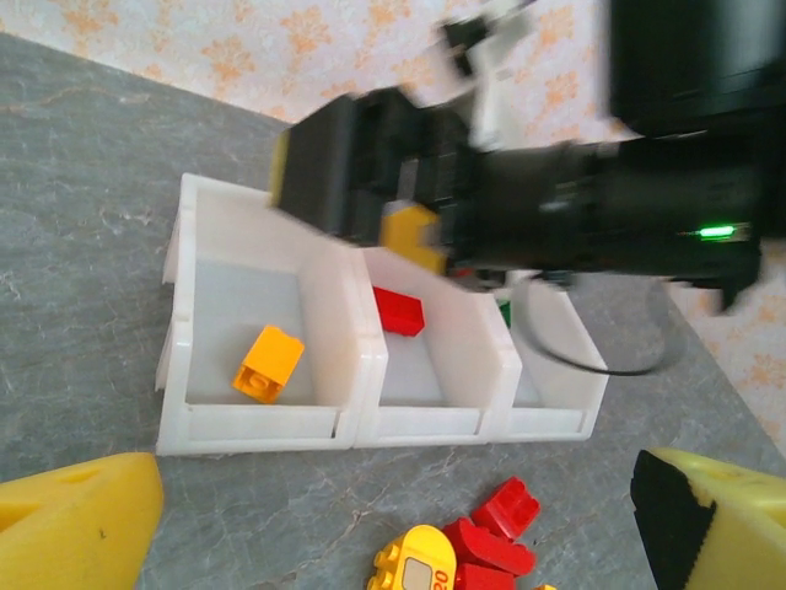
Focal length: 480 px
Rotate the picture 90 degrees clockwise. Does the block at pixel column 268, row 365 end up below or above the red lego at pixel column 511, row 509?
above
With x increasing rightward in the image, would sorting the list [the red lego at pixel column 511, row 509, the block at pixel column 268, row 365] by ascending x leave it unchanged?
no
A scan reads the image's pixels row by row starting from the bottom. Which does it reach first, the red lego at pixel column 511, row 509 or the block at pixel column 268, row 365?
the red lego
